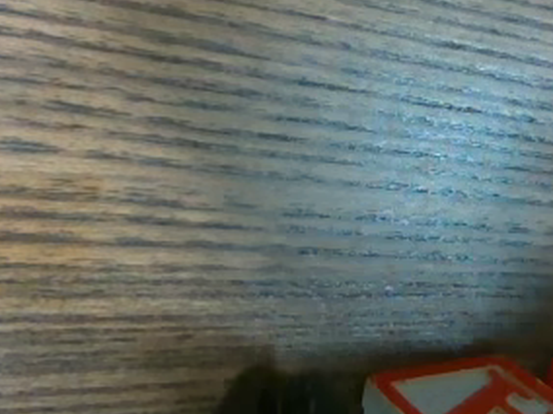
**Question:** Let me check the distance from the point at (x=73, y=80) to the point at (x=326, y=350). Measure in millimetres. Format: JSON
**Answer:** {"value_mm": 57}

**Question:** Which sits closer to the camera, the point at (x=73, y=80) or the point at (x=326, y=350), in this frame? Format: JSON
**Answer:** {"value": "point at (x=73, y=80)"}

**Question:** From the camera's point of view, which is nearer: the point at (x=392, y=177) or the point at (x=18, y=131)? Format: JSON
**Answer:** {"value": "point at (x=18, y=131)"}

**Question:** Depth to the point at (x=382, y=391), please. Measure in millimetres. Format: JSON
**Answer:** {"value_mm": 101}

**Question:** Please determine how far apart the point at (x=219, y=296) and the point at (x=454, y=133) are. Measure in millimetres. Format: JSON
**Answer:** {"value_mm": 45}

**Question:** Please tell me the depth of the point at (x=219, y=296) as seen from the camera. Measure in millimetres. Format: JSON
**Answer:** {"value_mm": 93}

